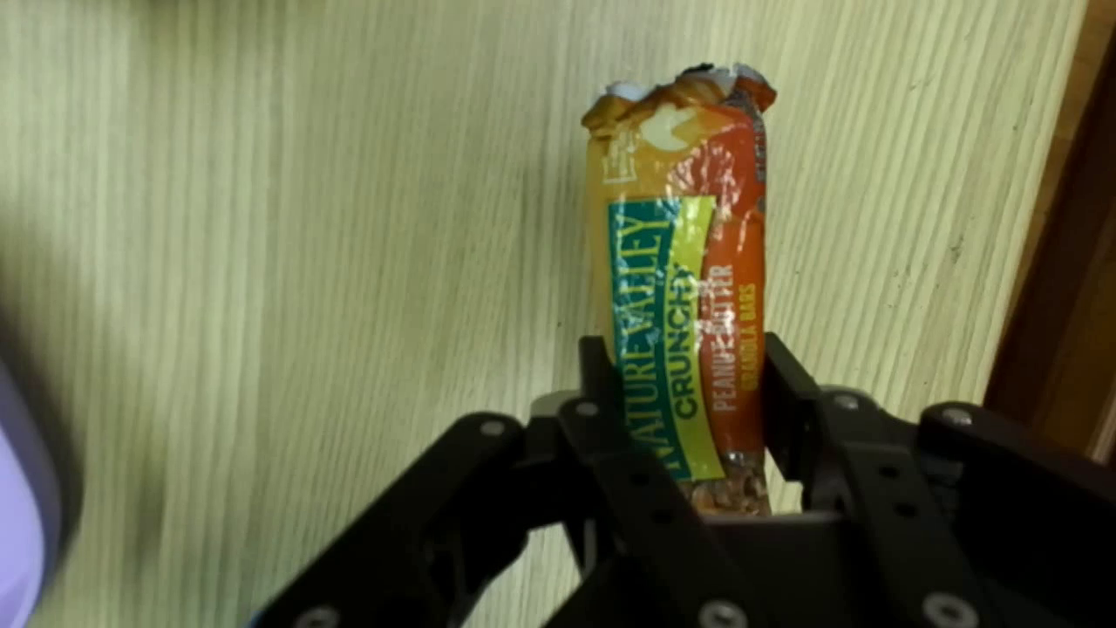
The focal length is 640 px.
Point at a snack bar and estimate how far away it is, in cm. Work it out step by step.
Location: (685, 289)
Endpoints: (592, 287), (764, 289)
Apparent size = sqrt((764 - 592)**2 + (289 - 287)**2) = 172 px
Actual size ~ 4.0 cm
Depth = focal length * actual size / apparent size = 640 * 4.0 / 172 = 14.9 cm
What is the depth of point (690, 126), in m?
0.138
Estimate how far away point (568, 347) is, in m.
0.235
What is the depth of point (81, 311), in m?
0.212
